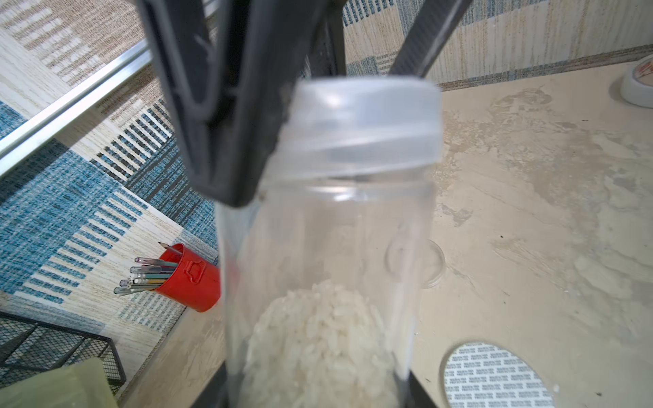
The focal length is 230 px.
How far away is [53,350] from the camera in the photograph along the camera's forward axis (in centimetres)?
39.5

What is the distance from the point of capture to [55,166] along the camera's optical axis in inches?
14.66

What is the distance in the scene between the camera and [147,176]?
467 mm

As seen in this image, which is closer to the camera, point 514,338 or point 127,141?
point 514,338

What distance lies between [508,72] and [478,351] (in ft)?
1.72

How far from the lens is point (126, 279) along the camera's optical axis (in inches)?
18.31

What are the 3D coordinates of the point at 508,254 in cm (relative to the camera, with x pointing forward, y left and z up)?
(28.3, -23.9, -6.6)

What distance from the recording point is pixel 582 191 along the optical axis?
11.19 inches

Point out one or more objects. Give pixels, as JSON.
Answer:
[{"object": "lid", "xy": [364, 120]}, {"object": "narrow clear jar", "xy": [324, 229]}]

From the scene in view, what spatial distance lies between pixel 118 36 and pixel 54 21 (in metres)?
0.08

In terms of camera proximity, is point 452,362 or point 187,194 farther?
point 187,194

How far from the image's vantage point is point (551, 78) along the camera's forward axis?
1.286 ft

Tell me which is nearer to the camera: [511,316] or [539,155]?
[511,316]

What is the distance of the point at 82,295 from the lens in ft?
1.38

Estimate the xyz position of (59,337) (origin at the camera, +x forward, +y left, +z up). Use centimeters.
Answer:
(39.9, 44.9, -22.9)

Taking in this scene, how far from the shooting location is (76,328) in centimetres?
41.5

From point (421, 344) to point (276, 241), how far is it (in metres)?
0.29

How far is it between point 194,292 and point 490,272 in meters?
0.49
